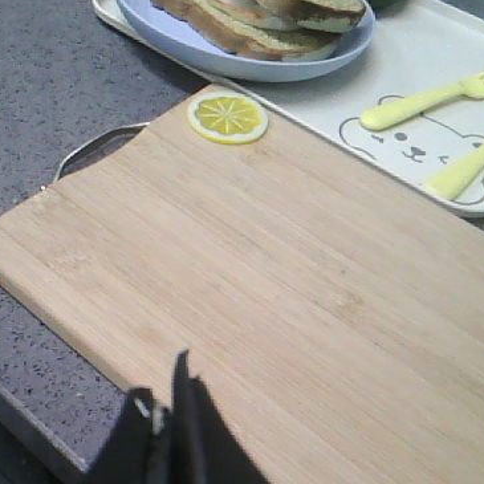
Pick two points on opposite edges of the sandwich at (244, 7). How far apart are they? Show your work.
True span ≈ 17.0 cm
Edges: (155, 7), (365, 7)
Span in the image = 365 - 155 = 210 px
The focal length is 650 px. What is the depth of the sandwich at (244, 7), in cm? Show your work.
Distance = focal length * true span / span in the image = 650 * 17.0 / 210 = 52.6 cm
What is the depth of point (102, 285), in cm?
36.0
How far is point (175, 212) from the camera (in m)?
0.40
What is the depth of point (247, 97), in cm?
48.2
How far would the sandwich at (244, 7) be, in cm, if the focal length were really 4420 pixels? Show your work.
Distance = focal length * true span / span in the image = 4420 * 17.0 / 210 = 357.8 cm
